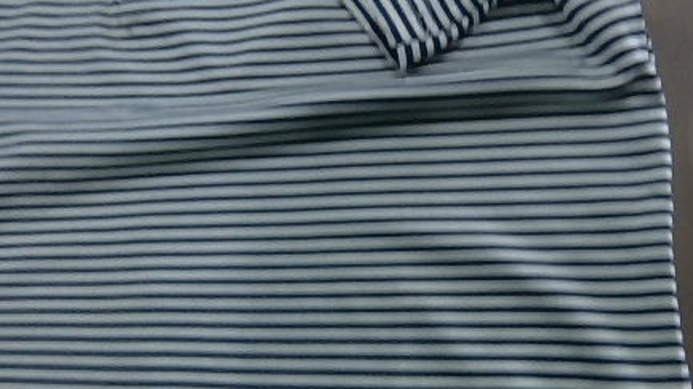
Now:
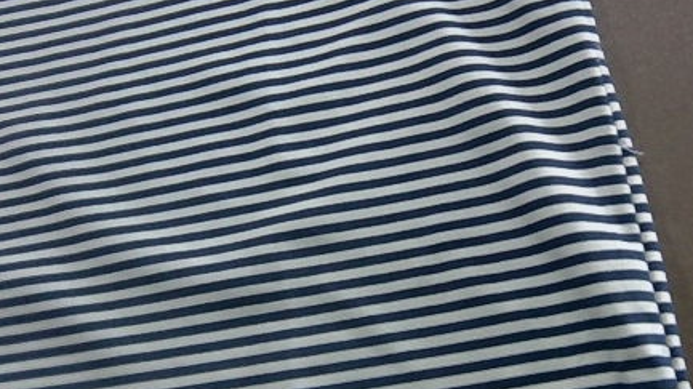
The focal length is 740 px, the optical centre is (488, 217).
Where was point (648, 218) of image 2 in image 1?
out of view
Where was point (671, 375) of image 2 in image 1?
out of view
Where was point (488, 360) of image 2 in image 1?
out of view
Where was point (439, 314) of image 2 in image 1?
out of view
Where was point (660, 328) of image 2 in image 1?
out of view
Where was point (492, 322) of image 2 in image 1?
out of view
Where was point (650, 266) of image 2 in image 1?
out of view
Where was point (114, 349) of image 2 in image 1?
out of view
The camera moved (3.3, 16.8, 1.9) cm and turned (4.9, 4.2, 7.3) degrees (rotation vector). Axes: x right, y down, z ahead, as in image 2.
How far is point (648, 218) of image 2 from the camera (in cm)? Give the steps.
Match in image 1: out of view, so can't triangulate
Depth by eye ≈ 21.6 cm
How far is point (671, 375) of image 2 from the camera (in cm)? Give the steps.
Match in image 1: out of view, so can't triangulate
Depth by eye ≈ 19.2 cm
